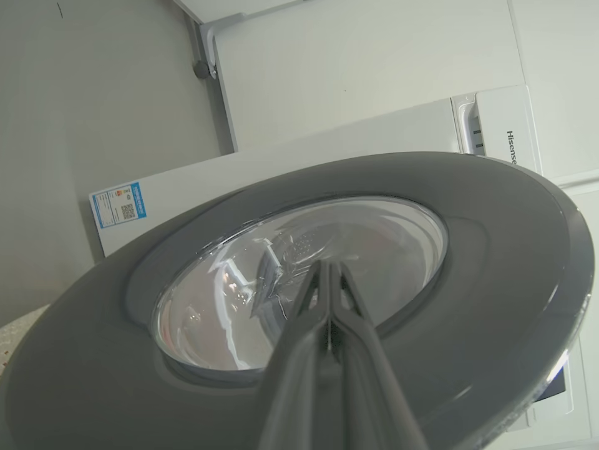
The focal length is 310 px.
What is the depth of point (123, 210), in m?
0.552
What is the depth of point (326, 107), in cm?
103.7
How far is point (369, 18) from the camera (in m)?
0.990
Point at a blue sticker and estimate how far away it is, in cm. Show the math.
Position in the image: (118, 204)
Edge pixels: (94, 211), (142, 199)
Apparent size = √((142 - 94)² + (211 - 199)²) = 49 px
Physical size ≈ 8.8 cm
Distance from the camera = focal length · physical size / apparent size = 310 · 8.8 / 49 = 55.7 cm
